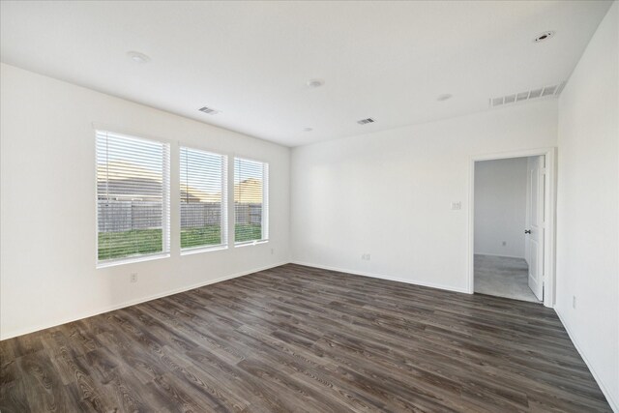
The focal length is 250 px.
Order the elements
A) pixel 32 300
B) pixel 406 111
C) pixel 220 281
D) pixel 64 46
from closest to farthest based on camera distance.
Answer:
pixel 64 46, pixel 32 300, pixel 406 111, pixel 220 281

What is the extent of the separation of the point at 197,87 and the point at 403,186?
3689mm

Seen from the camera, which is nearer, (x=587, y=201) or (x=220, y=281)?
(x=587, y=201)

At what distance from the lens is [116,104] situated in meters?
3.48

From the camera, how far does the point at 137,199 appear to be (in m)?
3.72

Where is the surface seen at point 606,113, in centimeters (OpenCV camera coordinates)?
(226, -71, 193)

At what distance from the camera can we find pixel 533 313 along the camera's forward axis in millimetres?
3301

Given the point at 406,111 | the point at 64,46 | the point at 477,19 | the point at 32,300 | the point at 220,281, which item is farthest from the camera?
the point at 220,281

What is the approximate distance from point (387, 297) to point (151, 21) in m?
4.25

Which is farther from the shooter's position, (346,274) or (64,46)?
(346,274)

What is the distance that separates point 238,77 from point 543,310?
489 cm

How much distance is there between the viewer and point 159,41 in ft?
7.51

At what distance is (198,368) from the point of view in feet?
7.23

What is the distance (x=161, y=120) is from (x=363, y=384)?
4.32m

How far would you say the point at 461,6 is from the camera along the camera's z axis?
1879mm

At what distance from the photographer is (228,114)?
4.09 metres

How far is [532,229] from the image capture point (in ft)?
14.1

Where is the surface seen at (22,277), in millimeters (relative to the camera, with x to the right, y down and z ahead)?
(-3134, 772, 2783)

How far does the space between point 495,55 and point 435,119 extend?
1.86 metres

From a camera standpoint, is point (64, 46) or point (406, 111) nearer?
point (64, 46)

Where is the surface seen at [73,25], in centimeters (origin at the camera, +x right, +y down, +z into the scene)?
(-195, -149, 210)

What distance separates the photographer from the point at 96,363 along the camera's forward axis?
227 cm

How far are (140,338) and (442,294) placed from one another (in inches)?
163
